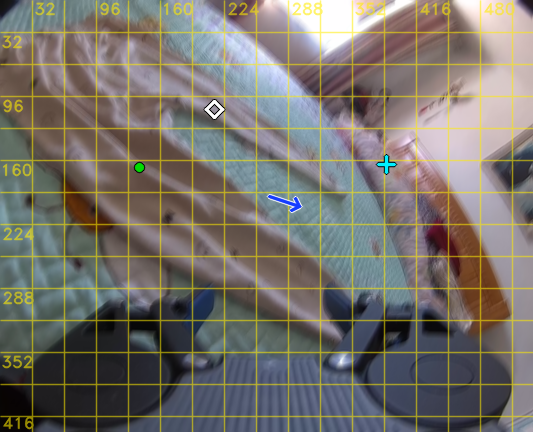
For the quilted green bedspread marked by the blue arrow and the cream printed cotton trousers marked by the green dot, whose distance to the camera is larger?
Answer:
The quilted green bedspread
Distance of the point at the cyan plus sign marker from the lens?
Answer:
Approx. 144.6 centimeters
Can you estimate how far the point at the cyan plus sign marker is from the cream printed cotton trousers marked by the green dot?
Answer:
Approx. 157.0 centimeters
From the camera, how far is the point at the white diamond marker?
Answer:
Approx. 37.9 centimeters
